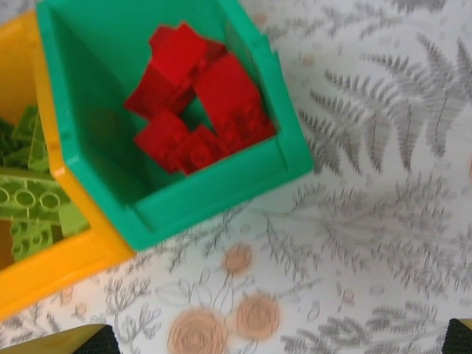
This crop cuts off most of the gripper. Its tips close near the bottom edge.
In gripper terms, how much left/right and up/down until the tool tip points at the green rectangular bin @ column 95, row 39? About 13.8 cm left and 8.0 cm up.
Would you need to slide right to line up with the lime green brick @ column 29, row 196? (yes/no) No.
how far forward along the gripper's pointing direction is the green rectangular bin @ column 95, row 39 relative to the finger tips Something like 21.8 cm.
